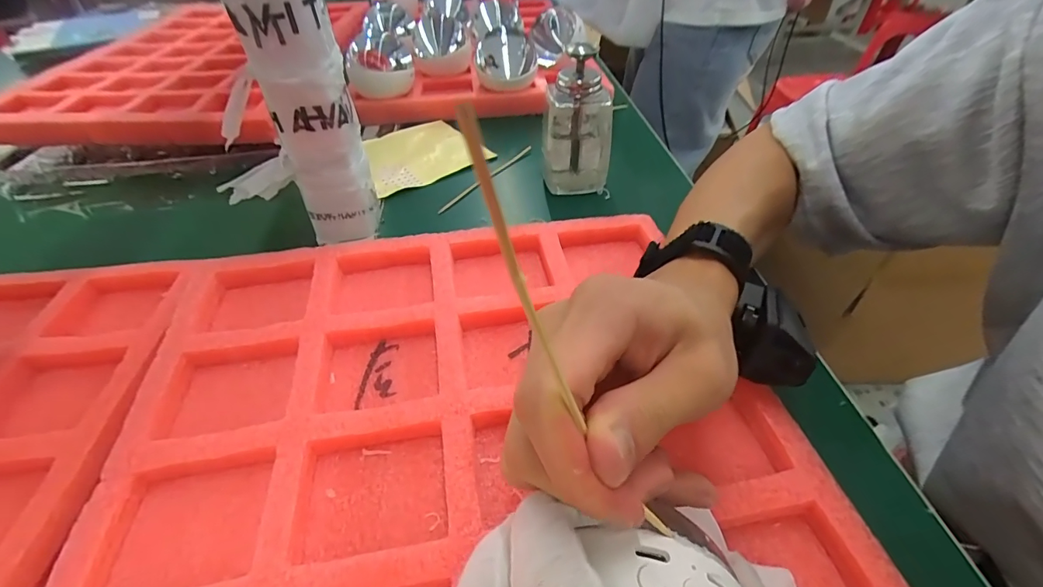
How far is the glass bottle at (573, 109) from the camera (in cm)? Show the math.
Endpoints: (585, 42), (572, 195)
Real size ≈ 13.9 cm
Size in the image = √((585 - 572)² + (195 - 42)²) = 154 px
Focal length ≈ 450 px
Distance = focal length × real size / size in the image = 450 × 13.9 / 154 = 40.6 cm
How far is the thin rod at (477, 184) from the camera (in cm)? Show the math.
Endpoints: (437, 212), (531, 147)
Real size ≈ 11.7 cm
Size in the image = √((531 - 437)² + (212 - 147)²) = 114 px
Distance = focal length × real size / size in the image = 450 × 11.7 / 114 = 46.2 cm
